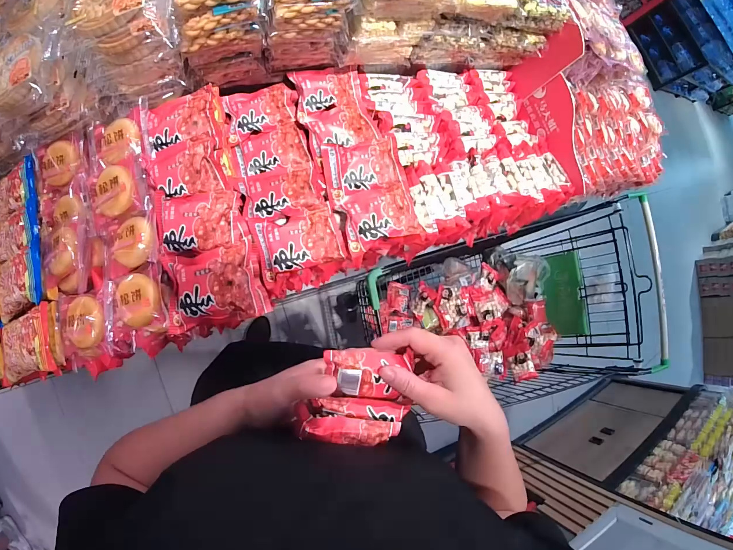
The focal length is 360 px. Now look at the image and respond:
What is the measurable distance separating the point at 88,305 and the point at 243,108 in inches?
11.79

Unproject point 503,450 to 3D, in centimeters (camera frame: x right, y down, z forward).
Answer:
(14.9, 18.6, 32.9)

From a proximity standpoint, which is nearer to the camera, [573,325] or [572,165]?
[572,165]

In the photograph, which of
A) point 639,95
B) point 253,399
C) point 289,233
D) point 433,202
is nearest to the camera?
point 253,399

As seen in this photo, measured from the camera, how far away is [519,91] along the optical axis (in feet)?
1.770

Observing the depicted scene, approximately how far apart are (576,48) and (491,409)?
1.694 feet

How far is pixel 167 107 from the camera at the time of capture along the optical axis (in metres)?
0.325

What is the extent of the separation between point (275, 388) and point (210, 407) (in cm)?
9.5

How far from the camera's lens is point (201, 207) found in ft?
1.079

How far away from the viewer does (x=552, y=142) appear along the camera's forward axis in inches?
20.43

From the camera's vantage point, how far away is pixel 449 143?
1.592 ft

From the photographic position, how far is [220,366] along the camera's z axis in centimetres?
135.3

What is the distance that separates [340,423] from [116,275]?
28.4cm

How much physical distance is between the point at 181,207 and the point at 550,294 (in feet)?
3.459

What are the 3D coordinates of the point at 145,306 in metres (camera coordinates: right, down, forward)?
(-0.219, 0.029, 0.303)

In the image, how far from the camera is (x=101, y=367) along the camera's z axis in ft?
1.041

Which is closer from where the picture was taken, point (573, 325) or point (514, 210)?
point (514, 210)

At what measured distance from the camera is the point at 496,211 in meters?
0.494

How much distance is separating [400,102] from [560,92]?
10.78 inches

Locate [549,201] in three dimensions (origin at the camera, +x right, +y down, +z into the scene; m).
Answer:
(0.292, -0.120, 0.506)

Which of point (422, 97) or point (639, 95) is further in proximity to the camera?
point (639, 95)

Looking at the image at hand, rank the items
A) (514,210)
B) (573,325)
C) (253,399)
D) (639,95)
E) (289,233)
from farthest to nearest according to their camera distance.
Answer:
(573,325)
(639,95)
(514,210)
(289,233)
(253,399)

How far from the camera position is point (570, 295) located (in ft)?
3.233
